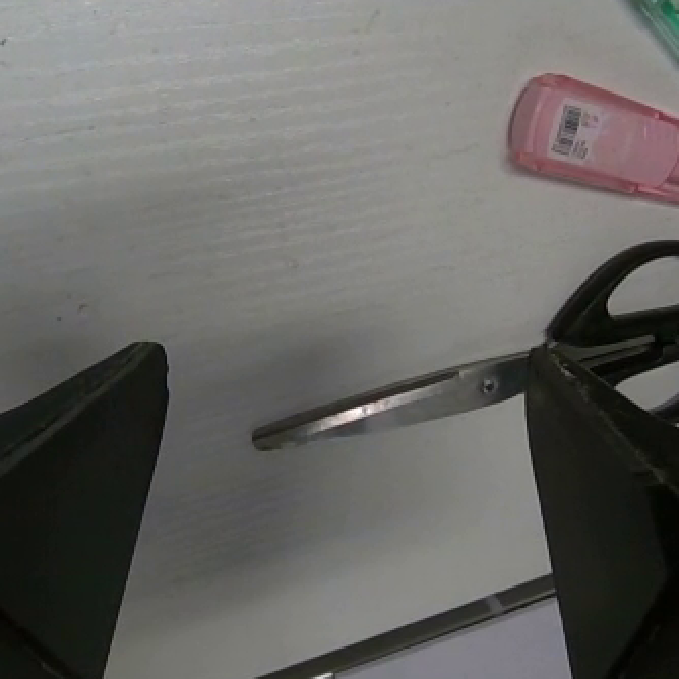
Find: distance between gripper tips and the scissors at (492,383). Answer: ~108 mm
how far is the metal rail at (409,643) off the gripper centerline, left or right? Answer: 18 mm to the right
